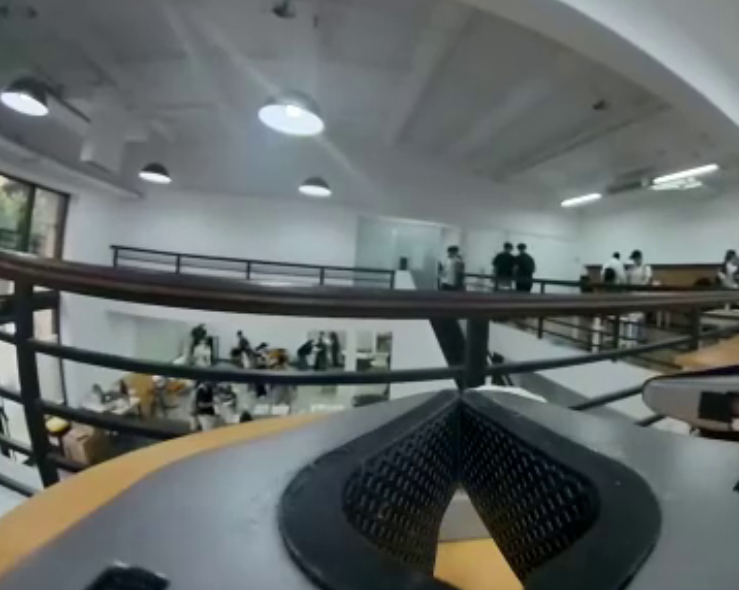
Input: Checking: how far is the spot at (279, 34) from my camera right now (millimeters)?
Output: 2667 millimeters
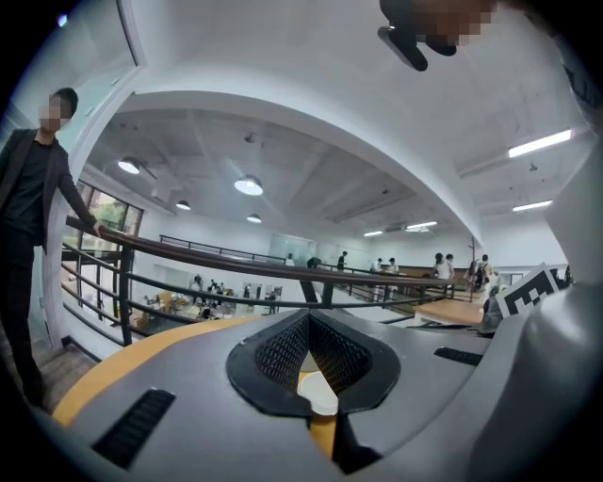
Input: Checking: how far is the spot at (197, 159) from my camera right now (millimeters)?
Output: 3150 millimeters
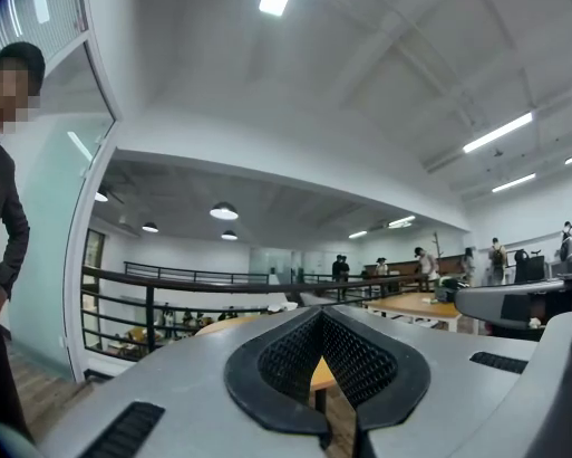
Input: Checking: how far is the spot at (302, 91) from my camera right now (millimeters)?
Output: 2180 millimeters
